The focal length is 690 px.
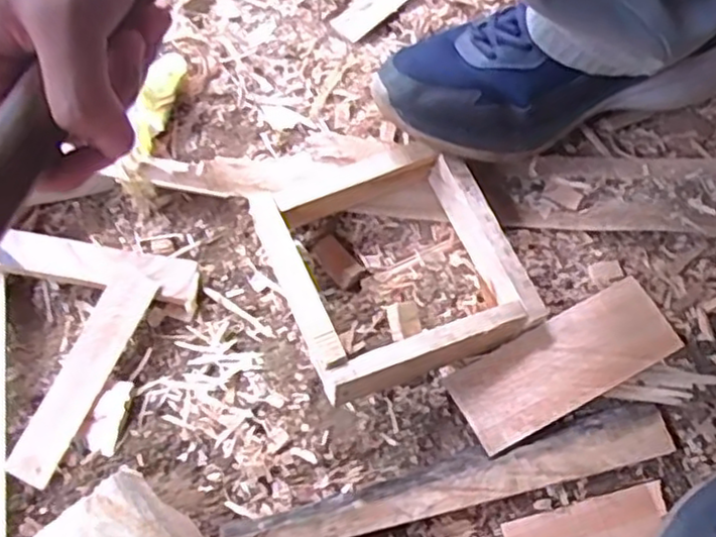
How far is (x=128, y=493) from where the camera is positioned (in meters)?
0.34

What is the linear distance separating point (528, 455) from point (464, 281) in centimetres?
12.5

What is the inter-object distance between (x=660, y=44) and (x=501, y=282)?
0.571ft

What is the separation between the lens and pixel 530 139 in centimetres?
49.3

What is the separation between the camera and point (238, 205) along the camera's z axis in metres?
0.53

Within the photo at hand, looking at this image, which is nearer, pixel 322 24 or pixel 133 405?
pixel 133 405

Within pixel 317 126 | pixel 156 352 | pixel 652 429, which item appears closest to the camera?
pixel 652 429

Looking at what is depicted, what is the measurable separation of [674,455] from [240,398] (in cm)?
28.2

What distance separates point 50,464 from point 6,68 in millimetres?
286

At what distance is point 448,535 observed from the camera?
427 millimetres

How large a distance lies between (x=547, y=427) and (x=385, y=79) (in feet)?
0.83

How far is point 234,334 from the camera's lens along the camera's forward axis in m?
0.49

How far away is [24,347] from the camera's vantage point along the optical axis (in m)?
0.50

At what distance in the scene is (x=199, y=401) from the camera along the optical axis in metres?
0.47

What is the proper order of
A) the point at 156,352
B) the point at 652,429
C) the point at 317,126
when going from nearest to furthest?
the point at 652,429, the point at 156,352, the point at 317,126

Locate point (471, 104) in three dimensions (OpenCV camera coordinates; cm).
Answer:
(7.6, -11.0, 46.7)

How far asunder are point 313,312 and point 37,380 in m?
0.21

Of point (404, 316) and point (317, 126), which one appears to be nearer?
point (404, 316)

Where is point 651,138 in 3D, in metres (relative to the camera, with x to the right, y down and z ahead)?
(0.224, -0.099, 0.528)

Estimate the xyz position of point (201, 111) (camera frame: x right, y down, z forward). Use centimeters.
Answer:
(-12.5, -12.5, 55.2)

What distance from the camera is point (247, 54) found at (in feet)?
1.86

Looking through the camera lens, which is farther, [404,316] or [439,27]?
[439,27]

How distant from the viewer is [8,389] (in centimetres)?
48.4
